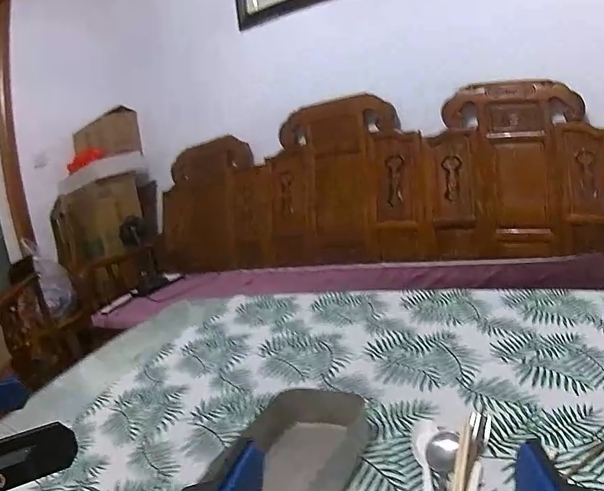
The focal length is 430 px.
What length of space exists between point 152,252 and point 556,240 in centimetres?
188.5

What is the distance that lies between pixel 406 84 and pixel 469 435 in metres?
1.449

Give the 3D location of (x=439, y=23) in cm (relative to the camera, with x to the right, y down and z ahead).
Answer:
(46.9, -88.1, 143.5)

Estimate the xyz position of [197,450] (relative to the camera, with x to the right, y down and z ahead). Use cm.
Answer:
(-14.9, 26.2, 51.3)

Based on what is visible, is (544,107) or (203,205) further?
(203,205)

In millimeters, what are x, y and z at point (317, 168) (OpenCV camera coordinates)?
(58, -320, 1770)

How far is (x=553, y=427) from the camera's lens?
387mm

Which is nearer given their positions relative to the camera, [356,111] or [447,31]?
[447,31]

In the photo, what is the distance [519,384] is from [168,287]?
1.764 m

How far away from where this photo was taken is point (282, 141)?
1.856 m

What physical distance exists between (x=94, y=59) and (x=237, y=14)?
3.869ft

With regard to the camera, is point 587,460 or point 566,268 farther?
point 566,268

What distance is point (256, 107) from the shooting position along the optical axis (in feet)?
6.324

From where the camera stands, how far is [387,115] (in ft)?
5.256

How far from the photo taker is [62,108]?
2259mm

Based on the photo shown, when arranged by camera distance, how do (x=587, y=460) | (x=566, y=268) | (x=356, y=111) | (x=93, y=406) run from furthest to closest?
(x=356, y=111)
(x=566, y=268)
(x=93, y=406)
(x=587, y=460)

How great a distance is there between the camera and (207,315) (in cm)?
106.4

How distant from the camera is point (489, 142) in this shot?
4.614 feet

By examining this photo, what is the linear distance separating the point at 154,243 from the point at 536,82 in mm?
1936

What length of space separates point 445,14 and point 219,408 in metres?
1.541

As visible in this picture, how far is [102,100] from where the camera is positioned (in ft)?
8.183

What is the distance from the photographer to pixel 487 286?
1.144 m

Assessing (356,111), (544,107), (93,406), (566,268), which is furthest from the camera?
(356,111)
